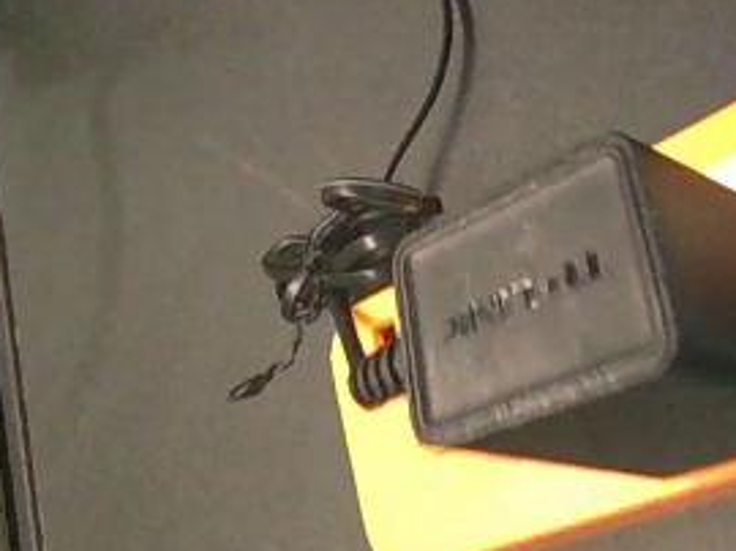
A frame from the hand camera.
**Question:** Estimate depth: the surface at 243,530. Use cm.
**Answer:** roughly 26.6 cm

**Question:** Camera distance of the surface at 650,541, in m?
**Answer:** roughly 0.188 m

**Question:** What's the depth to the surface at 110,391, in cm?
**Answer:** roughly 31.6 cm

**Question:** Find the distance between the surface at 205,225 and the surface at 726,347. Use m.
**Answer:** roughly 0.202 m

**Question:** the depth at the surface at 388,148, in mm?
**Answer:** roughly 243 mm

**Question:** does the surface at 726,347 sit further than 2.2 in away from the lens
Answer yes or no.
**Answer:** yes

